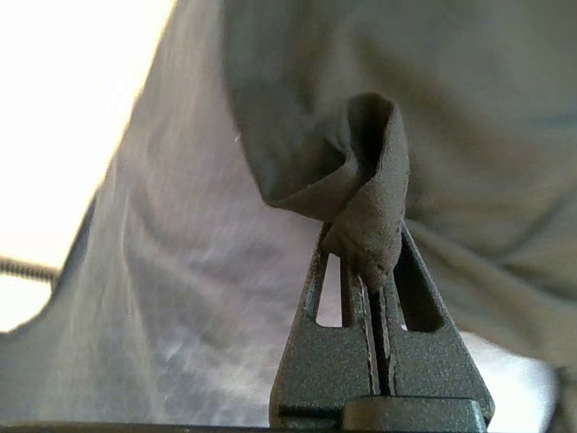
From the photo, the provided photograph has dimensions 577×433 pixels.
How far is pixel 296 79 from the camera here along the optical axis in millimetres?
143

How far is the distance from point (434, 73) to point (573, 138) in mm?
70

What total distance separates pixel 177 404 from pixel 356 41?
0.477 ft

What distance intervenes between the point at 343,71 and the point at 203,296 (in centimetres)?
9.7

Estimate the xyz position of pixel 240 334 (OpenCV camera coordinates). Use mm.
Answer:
(-17, 43, 144)

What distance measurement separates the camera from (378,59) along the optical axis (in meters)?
0.137

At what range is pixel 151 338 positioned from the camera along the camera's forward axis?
156 mm

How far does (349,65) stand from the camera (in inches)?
5.41

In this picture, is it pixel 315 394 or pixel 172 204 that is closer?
pixel 315 394

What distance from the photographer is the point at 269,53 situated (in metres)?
0.145

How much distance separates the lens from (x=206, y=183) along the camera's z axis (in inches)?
6.45

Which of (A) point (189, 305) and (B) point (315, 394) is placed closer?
(B) point (315, 394)

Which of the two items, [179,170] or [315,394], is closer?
[315,394]

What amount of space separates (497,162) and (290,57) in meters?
0.092

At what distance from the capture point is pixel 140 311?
0.538ft

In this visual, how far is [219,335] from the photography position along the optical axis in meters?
0.146

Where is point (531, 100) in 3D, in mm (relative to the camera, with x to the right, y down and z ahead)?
(99, -48, 150)
